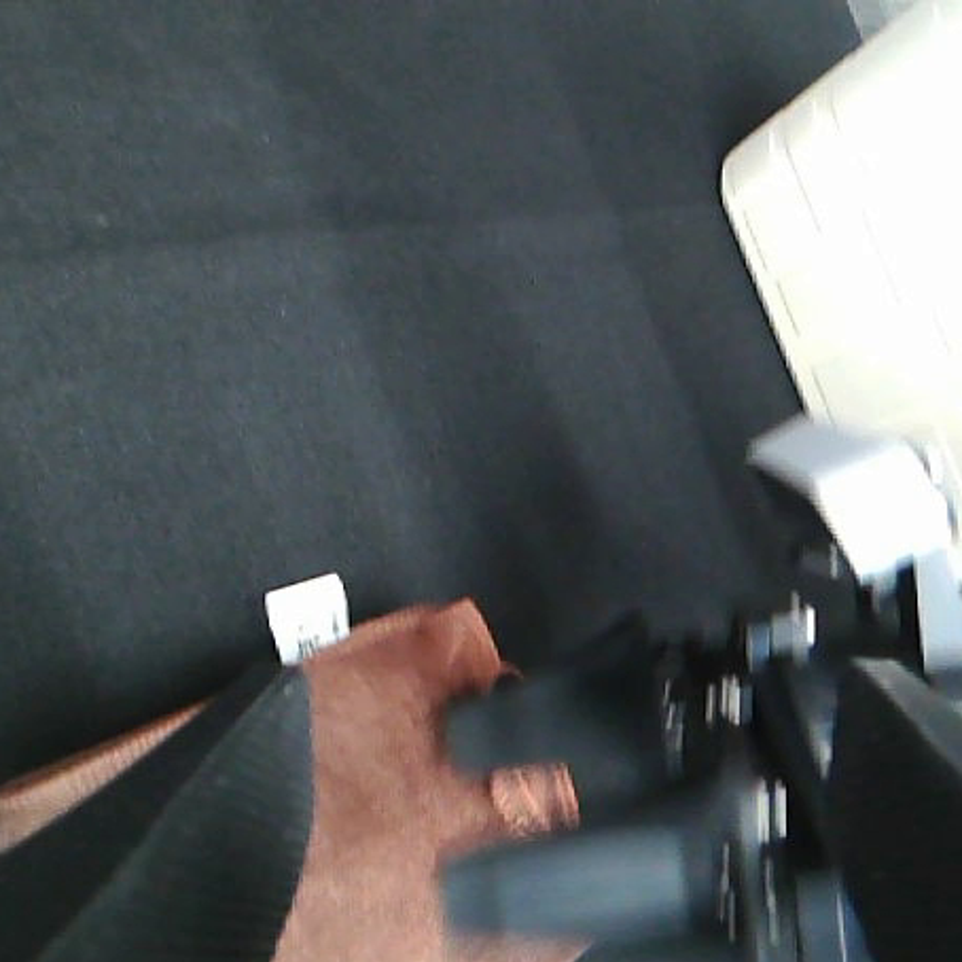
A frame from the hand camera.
> Give me the range from the camera to the towel. Report lengths in cm.
Looks like 33.3cm.
> How much is the width of the white tag? Report lengths in cm.
Somewhere near 2.7cm.
> Measure how far the white tag at (306,619) and the towel at (382,848) are from each other. Report lengths in cm.
approx 7.7cm
